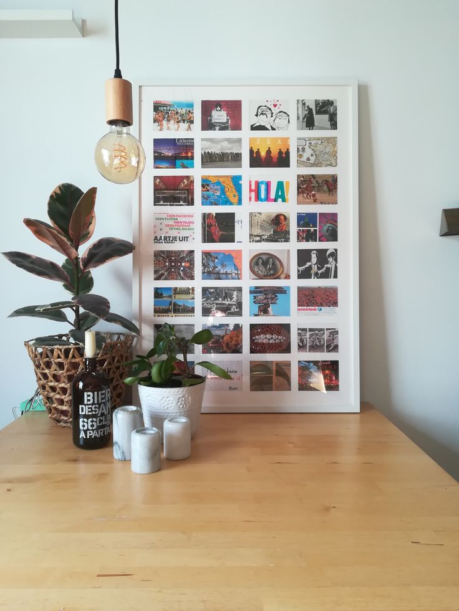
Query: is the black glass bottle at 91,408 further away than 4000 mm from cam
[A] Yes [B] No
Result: B
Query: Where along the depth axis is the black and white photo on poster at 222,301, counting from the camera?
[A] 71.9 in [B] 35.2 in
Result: A
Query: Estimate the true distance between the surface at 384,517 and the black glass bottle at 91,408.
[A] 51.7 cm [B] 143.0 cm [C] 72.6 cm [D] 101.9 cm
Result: C
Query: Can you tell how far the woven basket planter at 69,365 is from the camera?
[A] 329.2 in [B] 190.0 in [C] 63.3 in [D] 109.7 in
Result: C
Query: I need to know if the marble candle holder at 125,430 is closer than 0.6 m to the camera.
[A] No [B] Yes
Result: A
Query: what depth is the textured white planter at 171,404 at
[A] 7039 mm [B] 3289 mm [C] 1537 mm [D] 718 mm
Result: C
